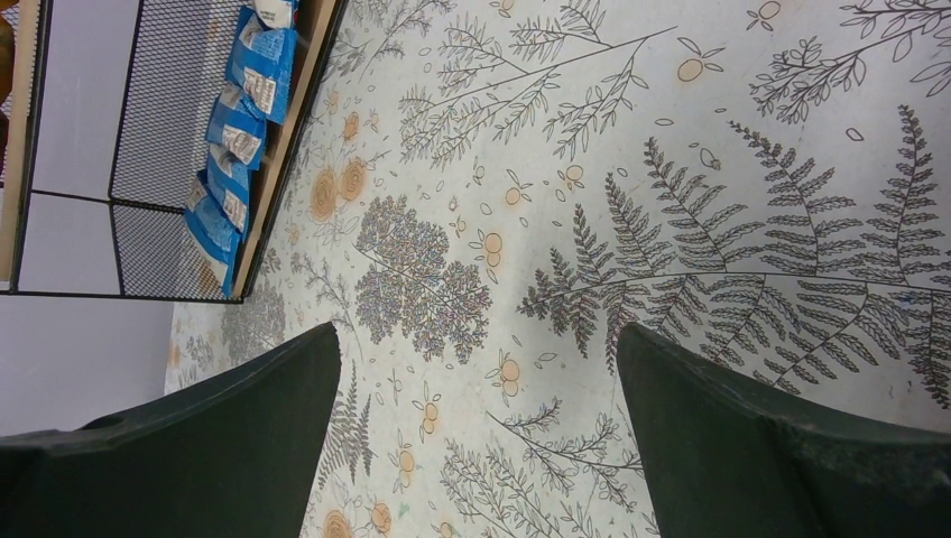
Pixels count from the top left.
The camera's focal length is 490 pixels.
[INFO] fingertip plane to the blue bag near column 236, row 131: 9.9 in.
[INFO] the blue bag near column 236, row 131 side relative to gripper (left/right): Left.
